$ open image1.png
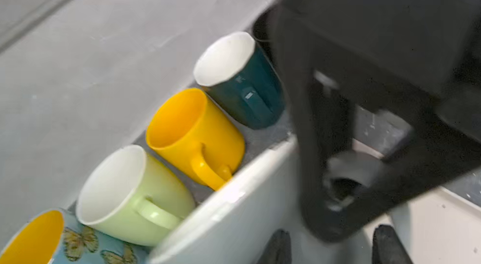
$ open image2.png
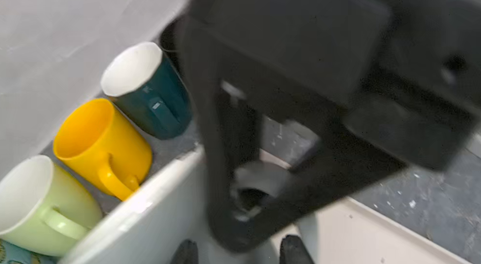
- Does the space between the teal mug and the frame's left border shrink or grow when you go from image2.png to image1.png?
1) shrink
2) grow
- 2
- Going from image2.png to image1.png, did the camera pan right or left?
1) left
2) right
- 1
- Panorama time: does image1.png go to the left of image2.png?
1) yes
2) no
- 1
